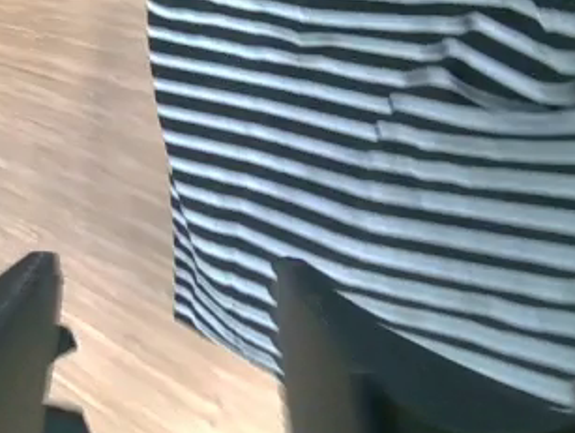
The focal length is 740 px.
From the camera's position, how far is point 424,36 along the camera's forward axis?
23.1cm

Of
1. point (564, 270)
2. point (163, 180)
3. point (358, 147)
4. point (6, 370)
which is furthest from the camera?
point (163, 180)

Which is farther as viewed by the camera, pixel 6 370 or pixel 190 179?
pixel 190 179

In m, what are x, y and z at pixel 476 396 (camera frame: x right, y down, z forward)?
(0.019, 0.018, 0.080)

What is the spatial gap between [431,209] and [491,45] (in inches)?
2.03

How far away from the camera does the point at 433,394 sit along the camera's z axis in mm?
80

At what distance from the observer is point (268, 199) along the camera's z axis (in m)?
0.267

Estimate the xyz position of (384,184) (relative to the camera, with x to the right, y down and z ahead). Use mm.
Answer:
(30, -10, 242)

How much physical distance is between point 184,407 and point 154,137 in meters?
0.131

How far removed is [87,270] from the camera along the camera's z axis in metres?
0.384

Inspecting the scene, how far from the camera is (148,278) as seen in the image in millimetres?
355

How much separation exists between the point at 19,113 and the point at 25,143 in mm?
17

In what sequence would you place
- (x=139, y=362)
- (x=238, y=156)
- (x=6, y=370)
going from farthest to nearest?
(x=139, y=362) > (x=238, y=156) > (x=6, y=370)

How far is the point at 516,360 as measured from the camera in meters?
0.232

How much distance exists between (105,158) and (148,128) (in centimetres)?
3.5

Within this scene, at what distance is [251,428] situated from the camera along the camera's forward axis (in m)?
0.331

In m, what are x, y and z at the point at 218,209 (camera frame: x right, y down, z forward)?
(-0.027, -0.003, 0.280)

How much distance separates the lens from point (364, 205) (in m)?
0.246

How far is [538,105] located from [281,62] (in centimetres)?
8.6

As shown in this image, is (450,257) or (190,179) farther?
(190,179)

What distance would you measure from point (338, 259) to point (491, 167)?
5.9 centimetres

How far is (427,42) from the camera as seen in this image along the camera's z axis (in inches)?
9.05

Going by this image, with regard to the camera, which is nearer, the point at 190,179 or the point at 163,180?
the point at 190,179
